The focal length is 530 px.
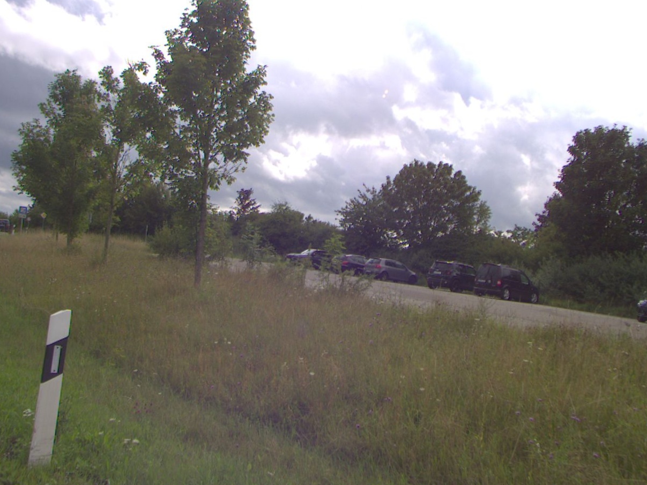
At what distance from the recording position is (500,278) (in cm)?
2750

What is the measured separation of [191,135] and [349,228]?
130 feet

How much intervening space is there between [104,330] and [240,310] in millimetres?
2419

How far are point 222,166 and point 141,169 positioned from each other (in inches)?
277

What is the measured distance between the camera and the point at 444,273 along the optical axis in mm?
30084

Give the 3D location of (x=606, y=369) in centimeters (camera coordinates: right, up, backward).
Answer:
(348, -151, -653)

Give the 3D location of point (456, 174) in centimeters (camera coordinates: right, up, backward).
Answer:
(1130, 549, -4540)

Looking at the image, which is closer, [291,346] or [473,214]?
[291,346]

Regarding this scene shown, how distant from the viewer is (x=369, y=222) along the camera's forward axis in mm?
47132

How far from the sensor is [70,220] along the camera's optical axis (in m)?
22.3

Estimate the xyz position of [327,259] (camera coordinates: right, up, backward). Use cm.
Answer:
(10, -46, -1481)

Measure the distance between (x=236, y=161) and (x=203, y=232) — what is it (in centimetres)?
178

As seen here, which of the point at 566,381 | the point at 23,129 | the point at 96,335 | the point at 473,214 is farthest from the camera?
the point at 473,214

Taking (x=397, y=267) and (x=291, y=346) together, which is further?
(x=397, y=267)

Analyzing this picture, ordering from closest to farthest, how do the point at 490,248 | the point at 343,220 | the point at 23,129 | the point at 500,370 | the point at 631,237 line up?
the point at 500,370, the point at 23,129, the point at 631,237, the point at 490,248, the point at 343,220

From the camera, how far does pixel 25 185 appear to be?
73.2ft

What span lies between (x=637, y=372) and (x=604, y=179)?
2995cm

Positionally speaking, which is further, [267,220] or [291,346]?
[267,220]

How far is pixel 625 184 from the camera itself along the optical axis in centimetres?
3277

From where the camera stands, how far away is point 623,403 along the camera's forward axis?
17.8ft

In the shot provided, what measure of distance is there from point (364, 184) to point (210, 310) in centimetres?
4070

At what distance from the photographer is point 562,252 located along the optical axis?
3541cm

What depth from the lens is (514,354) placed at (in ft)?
23.3
